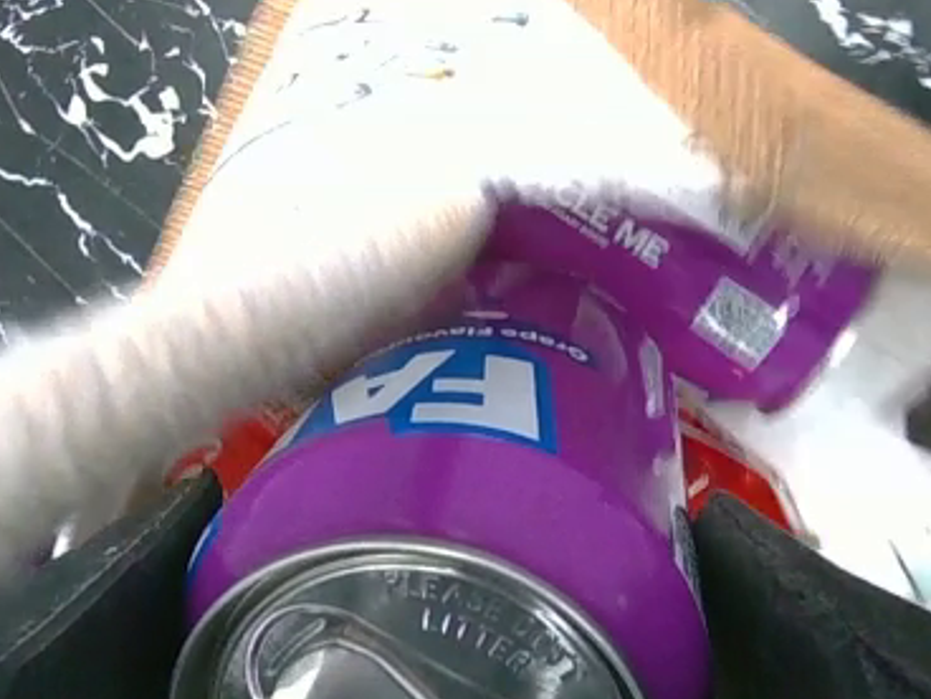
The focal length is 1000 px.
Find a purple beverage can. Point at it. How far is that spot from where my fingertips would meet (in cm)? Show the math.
Where the fingertips would meet: pixel (455, 500), depth: about 14.9 cm
Purple beverage can: pixel (443, 682), depth: about 10.2 cm
Forward = object depth - fingertip depth = 10.2 - 14.9 = -4.7 cm
Right of the fingertips: about -0.1 cm
Down from the fingertips: about 1.3 cm
Total distance = sqrt(forward^2 + right^2 + down^2) = sqrt((-4.7)^2 + (-0.1)^2 + 1.3^2) = 4.9 cm
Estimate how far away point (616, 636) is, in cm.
10.1
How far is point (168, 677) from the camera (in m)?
0.121
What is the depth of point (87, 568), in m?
0.105
